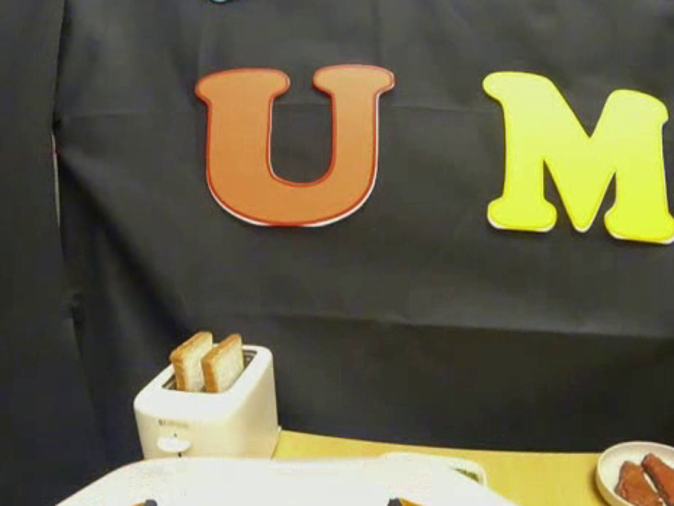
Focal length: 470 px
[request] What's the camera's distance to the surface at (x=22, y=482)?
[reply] 24.1 in
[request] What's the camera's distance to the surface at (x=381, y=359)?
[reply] 28.6 in
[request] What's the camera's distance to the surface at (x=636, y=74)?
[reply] 25.3 in
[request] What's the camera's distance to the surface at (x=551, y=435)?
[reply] 27.8 in
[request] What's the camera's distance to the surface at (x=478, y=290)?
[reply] 27.7 in
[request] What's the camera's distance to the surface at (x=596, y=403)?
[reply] 27.3 in
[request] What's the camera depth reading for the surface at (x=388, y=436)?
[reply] 28.9 in
